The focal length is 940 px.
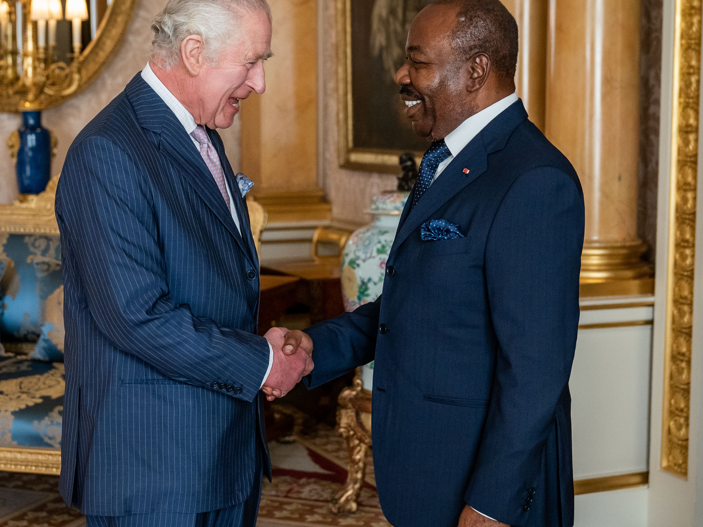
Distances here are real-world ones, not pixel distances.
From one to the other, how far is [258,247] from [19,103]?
1.91m

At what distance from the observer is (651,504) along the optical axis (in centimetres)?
350

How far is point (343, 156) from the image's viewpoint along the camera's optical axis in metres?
5.73

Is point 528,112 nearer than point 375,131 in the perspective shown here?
Yes

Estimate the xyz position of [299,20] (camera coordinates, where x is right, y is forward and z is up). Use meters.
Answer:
(-0.32, 5.87, 1.51)

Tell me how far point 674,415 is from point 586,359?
1.21ft

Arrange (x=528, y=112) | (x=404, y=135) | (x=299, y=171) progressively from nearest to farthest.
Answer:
(x=528, y=112) → (x=404, y=135) → (x=299, y=171)

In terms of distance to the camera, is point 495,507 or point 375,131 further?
point 375,131

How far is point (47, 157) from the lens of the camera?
5234 mm

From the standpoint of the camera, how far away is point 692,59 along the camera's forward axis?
10.6 feet

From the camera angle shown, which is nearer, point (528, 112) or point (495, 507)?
point (495, 507)

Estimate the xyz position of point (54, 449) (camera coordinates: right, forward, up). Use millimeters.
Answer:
(-1121, 3526, -701)

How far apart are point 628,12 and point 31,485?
10.2 feet

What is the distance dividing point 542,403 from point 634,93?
223 centimetres

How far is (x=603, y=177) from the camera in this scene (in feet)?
11.5

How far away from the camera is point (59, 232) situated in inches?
169

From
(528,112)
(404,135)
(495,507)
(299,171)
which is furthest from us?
(299,171)

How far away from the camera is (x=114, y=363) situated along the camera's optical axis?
5.55 feet

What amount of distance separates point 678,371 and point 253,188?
134 inches

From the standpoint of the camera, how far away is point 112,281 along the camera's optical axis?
1602mm

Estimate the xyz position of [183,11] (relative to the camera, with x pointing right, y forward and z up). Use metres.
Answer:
(-0.31, 1.73, 0.46)

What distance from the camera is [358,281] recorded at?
3.48 meters

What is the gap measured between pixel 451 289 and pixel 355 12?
408cm
